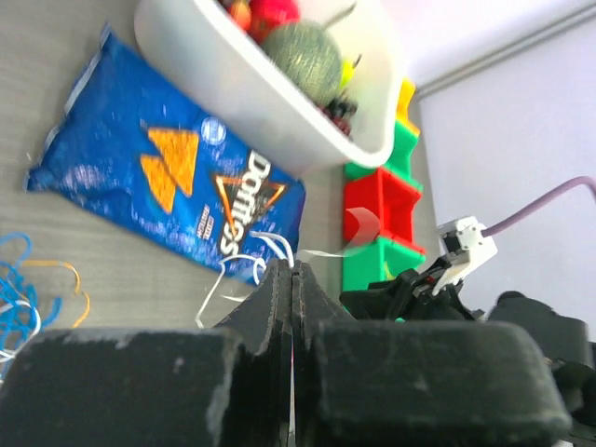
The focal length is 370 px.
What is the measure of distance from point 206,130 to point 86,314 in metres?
0.229

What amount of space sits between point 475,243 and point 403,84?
491 mm

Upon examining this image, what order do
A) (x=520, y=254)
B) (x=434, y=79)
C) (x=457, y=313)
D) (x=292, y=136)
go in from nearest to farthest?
(x=457, y=313), (x=292, y=136), (x=520, y=254), (x=434, y=79)

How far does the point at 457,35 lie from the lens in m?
0.822

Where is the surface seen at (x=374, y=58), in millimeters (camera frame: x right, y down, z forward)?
(117, -258, 561)

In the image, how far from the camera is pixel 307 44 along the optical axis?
446 mm

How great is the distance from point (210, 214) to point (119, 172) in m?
0.107

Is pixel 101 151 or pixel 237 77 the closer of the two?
pixel 101 151

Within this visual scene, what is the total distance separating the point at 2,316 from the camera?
11.07 inches

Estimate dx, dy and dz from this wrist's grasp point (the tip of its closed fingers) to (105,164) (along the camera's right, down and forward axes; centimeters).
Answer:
(-16.9, -7.3, 17.4)

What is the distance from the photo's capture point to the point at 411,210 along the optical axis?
2.293ft

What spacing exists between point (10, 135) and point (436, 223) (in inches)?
32.31

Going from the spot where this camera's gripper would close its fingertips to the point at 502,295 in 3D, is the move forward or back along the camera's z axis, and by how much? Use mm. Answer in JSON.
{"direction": "forward", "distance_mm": 146}

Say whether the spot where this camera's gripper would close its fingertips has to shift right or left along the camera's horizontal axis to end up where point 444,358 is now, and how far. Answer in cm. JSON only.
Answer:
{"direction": "right", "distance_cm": 1.7}

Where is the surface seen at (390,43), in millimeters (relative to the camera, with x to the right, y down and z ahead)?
(139, -276, 550)

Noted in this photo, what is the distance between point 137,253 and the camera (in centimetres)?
36.5

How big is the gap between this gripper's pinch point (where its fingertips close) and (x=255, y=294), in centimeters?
4.5

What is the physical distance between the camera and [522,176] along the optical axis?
31.59 inches

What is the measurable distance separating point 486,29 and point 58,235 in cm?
91.2

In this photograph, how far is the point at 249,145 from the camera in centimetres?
46.6

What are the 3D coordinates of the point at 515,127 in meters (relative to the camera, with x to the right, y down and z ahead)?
(0.496, -0.226, 0.830)

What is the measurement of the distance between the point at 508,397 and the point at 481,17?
0.948 m

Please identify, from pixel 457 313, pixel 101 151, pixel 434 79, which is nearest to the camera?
pixel 101 151

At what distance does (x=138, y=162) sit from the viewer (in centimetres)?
34.6

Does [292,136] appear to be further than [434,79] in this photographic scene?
No

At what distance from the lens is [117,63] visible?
0.349 m
